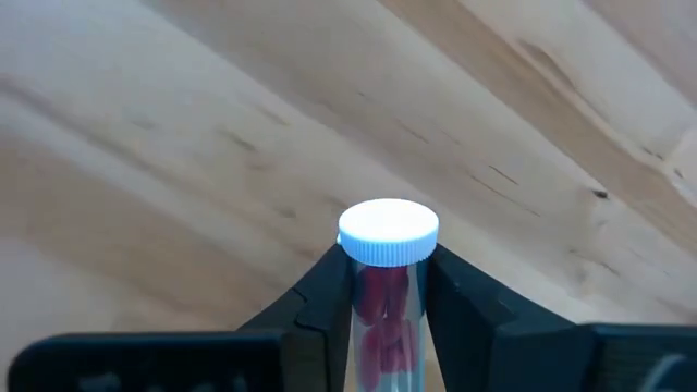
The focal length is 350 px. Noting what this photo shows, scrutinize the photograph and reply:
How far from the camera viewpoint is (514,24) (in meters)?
0.124

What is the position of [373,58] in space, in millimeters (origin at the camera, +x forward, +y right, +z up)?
(120, 6, 47)

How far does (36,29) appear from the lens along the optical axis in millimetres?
105

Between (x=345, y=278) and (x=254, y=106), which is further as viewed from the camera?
(x=254, y=106)

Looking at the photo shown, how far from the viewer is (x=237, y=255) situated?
0.130 meters

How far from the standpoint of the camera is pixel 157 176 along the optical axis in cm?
12.0

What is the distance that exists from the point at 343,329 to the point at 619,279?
14.3cm

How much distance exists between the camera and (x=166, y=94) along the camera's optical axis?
0.114 metres

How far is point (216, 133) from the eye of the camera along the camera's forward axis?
119 millimetres

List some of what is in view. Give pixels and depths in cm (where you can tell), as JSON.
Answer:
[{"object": "small clear bottle", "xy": [383, 310]}, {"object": "white cap", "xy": [389, 230], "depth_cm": 9.2}]

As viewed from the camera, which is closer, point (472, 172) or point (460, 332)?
point (460, 332)

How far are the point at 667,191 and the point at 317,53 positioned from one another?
0.156 m

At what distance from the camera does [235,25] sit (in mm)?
112

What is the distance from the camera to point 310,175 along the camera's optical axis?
4.99 inches

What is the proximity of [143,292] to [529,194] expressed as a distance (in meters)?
0.153

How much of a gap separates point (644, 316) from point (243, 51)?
207 mm

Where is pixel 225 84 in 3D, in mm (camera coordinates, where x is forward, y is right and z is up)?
(116, -43, 37)
